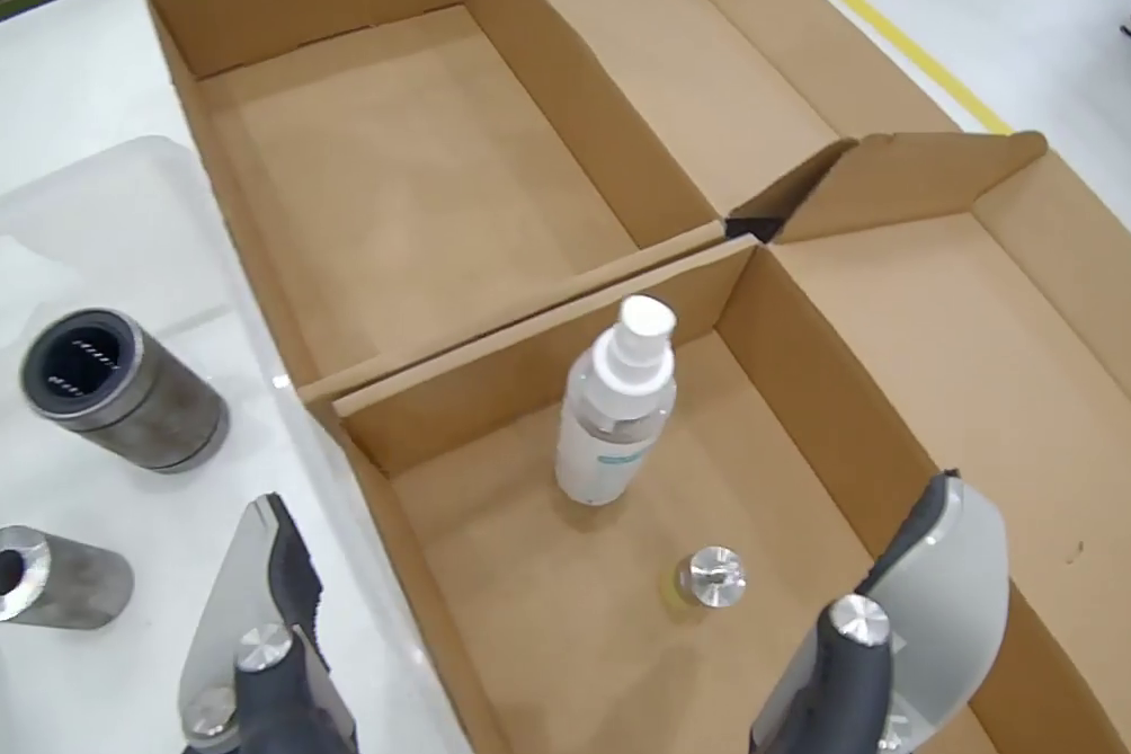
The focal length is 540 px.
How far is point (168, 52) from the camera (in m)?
0.290
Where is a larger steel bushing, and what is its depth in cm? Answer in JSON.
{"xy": [123, 391], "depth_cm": 20.7}
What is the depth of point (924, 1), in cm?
153.8
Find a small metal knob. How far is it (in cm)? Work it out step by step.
Pixel: (710, 578)
Edges: (700, 549), (719, 608)
Span in the image = sqrt((719 - 700)^2 + (608 - 549)^2) = 62 px
True span ≈ 2.5 cm
Distance from the camera = focal length * true span / span in the image = 540 * 2.5 / 62 = 21.8 cm
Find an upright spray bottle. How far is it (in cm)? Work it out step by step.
Pixel: (613, 406)
Edges: (567, 377), (664, 423)
Span in the image = sqrt((664 - 567)^2 + (423 - 377)^2) = 107 px
True span ≈ 3.8 cm
Distance from the camera = focal length * true span / span in the image = 540 * 3.8 / 107 = 19.2 cm
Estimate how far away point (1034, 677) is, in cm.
21.4
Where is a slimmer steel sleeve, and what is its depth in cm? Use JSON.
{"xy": [46, 578], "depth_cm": 19.8}
